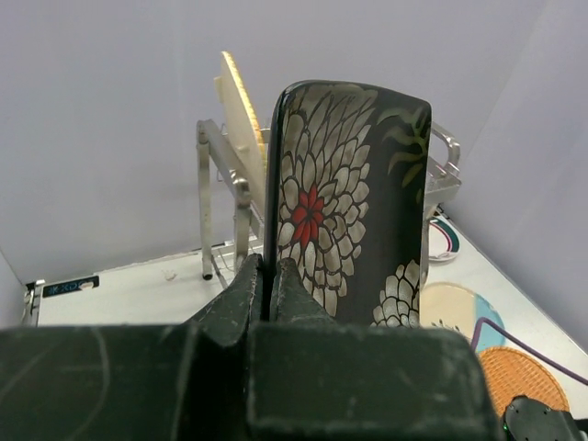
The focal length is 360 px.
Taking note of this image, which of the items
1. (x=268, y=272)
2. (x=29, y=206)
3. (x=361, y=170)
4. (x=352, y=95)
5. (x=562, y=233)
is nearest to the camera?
(x=268, y=272)

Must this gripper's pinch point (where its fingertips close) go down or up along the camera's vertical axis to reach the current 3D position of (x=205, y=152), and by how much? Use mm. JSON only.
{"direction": "up", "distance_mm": 139}

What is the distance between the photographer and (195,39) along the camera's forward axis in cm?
60.4

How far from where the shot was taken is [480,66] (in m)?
0.868

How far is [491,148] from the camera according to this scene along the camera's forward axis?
1.000 meters

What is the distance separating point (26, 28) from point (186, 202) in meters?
0.408

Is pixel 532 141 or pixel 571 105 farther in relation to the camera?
pixel 532 141

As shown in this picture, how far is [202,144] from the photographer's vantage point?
60.6cm

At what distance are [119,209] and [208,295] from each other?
26.4 centimetres

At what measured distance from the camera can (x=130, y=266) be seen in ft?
2.781

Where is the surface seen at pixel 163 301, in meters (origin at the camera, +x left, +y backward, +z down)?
(0.270, -0.788, 0.170)

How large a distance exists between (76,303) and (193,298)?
0.242 meters

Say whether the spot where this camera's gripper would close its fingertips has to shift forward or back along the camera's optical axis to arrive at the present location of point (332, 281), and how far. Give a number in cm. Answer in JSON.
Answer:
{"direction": "forward", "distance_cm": 4.4}

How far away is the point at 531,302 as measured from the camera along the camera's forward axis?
0.903 m

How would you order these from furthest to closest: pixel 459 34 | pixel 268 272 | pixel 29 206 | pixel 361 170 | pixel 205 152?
pixel 459 34 → pixel 29 206 → pixel 205 152 → pixel 361 170 → pixel 268 272

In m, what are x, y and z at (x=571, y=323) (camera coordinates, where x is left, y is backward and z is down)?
(-0.695, -0.873, 0.244)

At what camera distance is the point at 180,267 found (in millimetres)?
861

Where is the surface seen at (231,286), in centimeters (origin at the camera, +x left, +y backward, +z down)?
(1.6, -10.6, 1.8)

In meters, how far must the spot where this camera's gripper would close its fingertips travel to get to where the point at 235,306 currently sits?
0.059

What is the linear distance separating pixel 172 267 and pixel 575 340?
0.992 meters

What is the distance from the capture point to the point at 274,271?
12.2 centimetres

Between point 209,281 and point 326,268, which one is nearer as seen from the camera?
point 326,268

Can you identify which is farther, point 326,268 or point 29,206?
point 29,206

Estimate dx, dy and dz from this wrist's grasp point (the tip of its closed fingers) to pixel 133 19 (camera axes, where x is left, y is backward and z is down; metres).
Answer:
(0.232, -0.402, -0.333)

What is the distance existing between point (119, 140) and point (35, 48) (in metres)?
0.183

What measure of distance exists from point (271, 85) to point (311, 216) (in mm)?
599

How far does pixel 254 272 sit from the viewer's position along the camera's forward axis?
119 millimetres
